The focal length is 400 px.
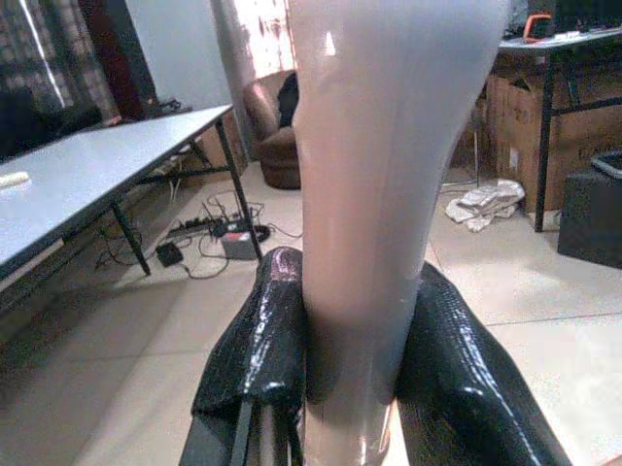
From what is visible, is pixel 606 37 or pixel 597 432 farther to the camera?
pixel 606 37

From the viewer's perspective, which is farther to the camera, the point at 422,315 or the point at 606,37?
the point at 606,37

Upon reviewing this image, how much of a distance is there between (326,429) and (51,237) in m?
0.678

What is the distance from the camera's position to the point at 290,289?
7.4 centimetres

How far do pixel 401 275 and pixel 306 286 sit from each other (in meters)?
0.017

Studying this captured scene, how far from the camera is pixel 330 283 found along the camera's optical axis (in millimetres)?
63

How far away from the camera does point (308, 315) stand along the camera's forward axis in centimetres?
7.2

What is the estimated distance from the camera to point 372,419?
0.272ft

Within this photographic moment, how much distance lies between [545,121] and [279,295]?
57.44 inches

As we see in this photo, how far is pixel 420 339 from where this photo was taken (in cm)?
7.2

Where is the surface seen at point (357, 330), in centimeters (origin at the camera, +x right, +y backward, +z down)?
(0.7, -6.6, 1.6)

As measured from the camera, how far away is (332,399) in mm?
78

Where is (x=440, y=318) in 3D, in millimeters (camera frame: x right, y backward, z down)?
(22, -72, 15)

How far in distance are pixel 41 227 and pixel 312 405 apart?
702 millimetres

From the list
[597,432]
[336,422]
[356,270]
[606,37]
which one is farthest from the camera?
[606,37]

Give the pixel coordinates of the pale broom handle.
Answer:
(379, 193)

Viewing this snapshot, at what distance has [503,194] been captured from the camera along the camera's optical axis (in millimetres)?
1548

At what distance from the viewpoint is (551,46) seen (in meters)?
1.156
